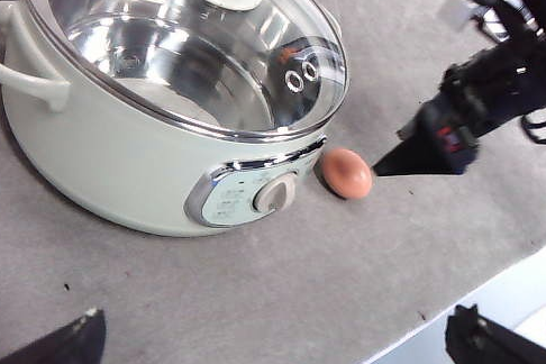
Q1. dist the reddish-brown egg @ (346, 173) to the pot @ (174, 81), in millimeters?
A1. 192

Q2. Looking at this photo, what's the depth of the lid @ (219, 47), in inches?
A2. 18.6

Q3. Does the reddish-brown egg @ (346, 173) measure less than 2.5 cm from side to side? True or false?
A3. false

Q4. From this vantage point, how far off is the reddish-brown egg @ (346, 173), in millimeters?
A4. 524

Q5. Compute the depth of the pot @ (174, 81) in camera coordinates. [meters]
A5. 0.489

